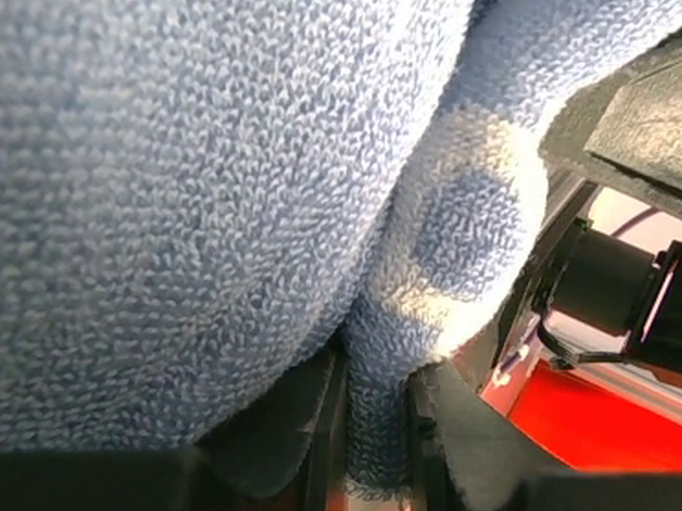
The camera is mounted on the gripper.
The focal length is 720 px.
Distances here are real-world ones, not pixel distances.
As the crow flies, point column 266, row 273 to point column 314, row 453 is 1.0 inches.
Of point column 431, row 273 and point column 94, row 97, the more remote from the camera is point column 431, row 273.
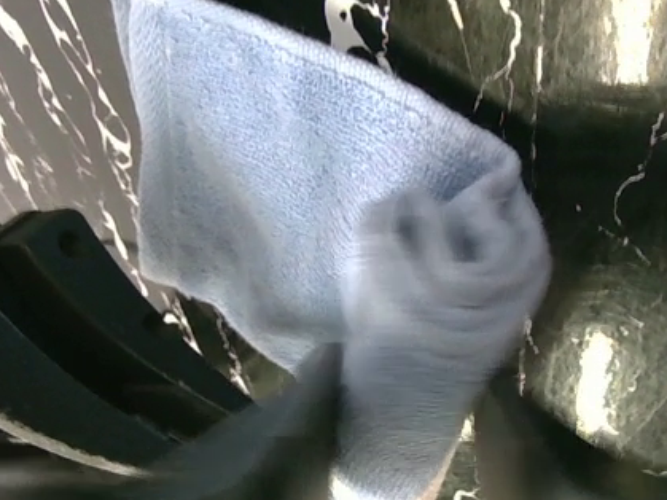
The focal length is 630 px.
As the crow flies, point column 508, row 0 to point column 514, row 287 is 2.4 inches.
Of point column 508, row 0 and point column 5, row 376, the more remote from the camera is point column 5, row 376.
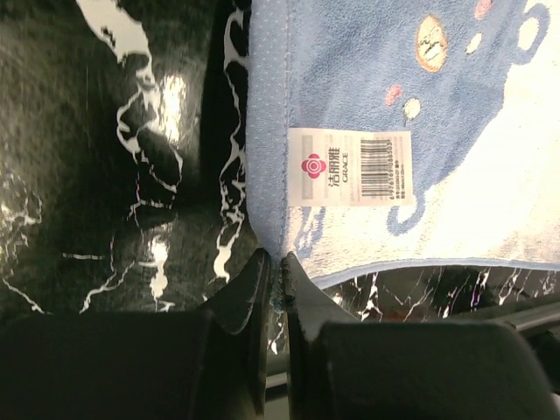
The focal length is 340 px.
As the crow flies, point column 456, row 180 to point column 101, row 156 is 9.0 inches.
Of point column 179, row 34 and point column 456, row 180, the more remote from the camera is point column 456, row 180.
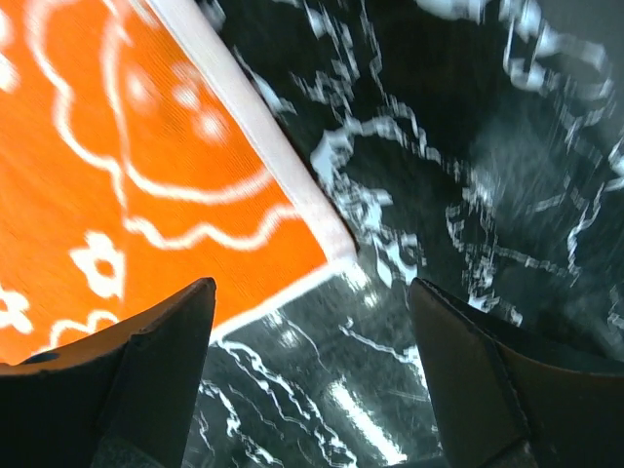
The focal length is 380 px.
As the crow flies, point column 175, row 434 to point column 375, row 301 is 5.0 inches.
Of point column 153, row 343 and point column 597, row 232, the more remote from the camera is point column 597, row 232.
